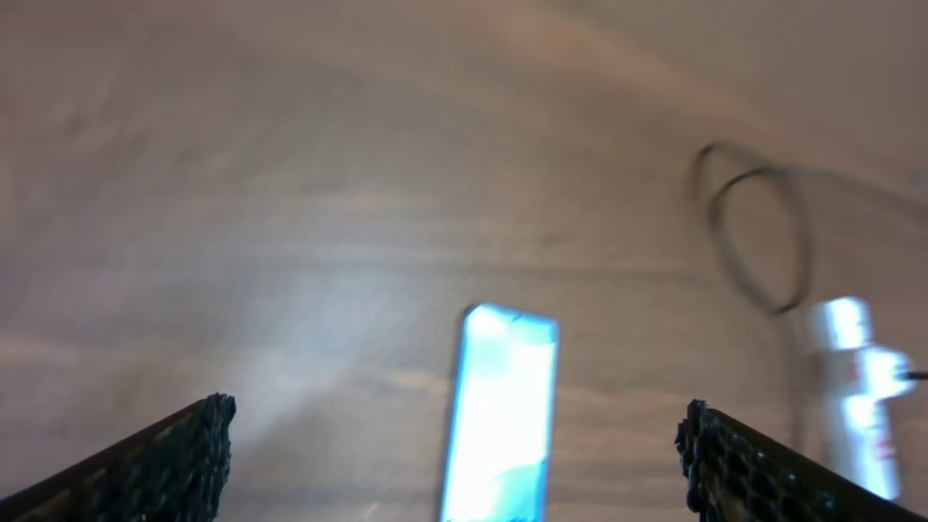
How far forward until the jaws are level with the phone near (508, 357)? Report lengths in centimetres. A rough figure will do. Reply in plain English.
Depth-wise, along the approach, the phone near (508, 357) lies in front of the fingers by 20 cm.
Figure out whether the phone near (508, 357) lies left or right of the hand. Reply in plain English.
From the hand's current position, the phone near (508, 357) is to the right.
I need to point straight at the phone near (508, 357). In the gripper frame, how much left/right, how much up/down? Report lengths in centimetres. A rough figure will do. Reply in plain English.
The in-plane displacement from the gripper axis to the phone near (508, 357) amounts to 3 cm right and 14 cm down.
